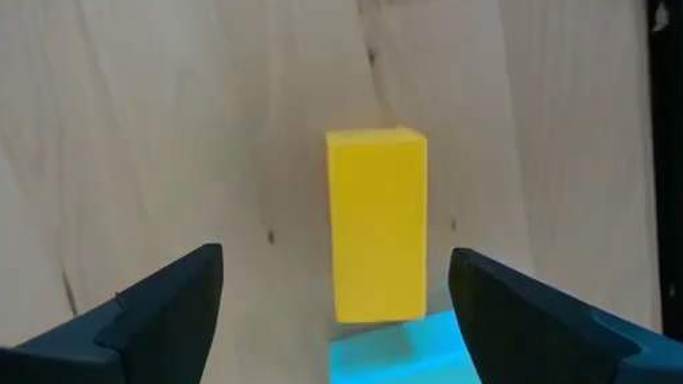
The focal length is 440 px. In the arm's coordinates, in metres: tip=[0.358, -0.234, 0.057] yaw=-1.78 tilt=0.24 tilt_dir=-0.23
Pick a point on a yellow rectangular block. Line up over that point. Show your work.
Yellow rectangular block: at (376, 220)
Going straight down, the gripper lands at: (317, 220)
Error right in the picture ≈ 0.017 m
Error up in the picture ≈ 0.006 m
Picture right, in the arm's axes = (cos(yaw), sin(yaw)) = (cos(-1.78), sin(-1.78)) = (-0.208, -0.978)
Picture up, in the arm's axes = (-sin(yaw), cos(yaw)) = (0.978, -0.208)
Move = error right × picture right + error up × picture up = 0.017 × (-0.208, -0.978) + 0.006 × (0.978, -0.208) = (0.002, -0.018) m
New position = tip + move = (0.358, -0.234) + (0.002, -0.018) = (0.360, -0.252) m
Length of the move = √(0.002² + (-0.018)²) = 0.018 m
Lined up before moving (within 0.02 m)? 0.018 < 0.02, so yes
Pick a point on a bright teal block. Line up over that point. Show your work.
Bright teal block: at (412, 375)
Going straight down, the gripper lands at: (317, 220)
Error right in the picture ≈ 0.034 m
Error up in the picture ≈ -0.053 m
Picture right, in the arm's axes = (cos(yaw), sin(yaw)) = (cos(-1.78), sin(-1.78)) = (-0.208, -0.978)
Picture up, in the arm's axes = (-sin(yaw), cos(yaw)) = (0.978, -0.208)
Move = error right × picture right + error up × picture up = 0.034 × (-0.208, -0.978) + (-0.053) × (0.978, -0.208) = (-0.059, -0.022) m
New position = tip + move = (0.358, -0.234) + (-0.059, -0.022) = (0.299, -0.256) m
Length of the move = √((-0.059)² + (-0.022)²) = 0.063 m
Lined up before moving (within 0.02 m)? 0.063 ≥ 0.02, so no
